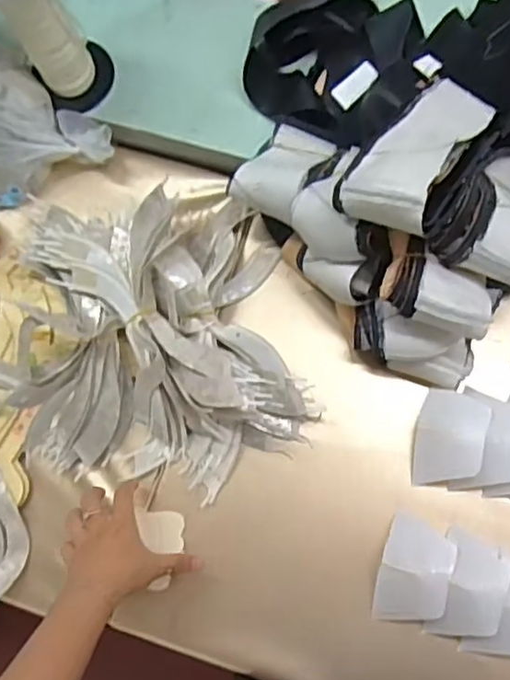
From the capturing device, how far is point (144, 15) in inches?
31.05

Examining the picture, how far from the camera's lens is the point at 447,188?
0.545 m

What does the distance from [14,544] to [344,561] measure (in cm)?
35.7

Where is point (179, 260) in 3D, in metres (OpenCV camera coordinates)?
(-0.078, -0.080, 0.681)

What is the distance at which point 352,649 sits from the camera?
0.584 meters

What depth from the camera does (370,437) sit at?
25.13 inches

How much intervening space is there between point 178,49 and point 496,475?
1.957 ft

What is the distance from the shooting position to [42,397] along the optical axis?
2.062 ft

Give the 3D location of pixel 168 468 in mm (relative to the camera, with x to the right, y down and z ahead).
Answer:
(-92, 141, 653)

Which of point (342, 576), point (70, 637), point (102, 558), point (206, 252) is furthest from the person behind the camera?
point (206, 252)

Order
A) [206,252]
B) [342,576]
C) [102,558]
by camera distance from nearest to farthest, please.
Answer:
1. [102,558]
2. [342,576]
3. [206,252]

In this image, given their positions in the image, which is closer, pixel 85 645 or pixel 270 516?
pixel 85 645

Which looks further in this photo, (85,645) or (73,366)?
(73,366)

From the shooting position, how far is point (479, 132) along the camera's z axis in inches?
22.07

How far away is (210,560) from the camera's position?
2.039ft

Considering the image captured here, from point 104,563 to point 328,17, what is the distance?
1.993 feet

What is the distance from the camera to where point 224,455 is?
64.3 centimetres

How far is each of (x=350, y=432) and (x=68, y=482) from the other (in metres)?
0.312

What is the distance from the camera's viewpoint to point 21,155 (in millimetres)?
744

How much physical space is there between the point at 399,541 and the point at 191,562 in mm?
207

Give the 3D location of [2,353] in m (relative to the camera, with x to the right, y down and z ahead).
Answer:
(-0.281, 0.020, 0.710)

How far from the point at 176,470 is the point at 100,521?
0.102m

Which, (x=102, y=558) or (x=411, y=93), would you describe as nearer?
(x=102, y=558)
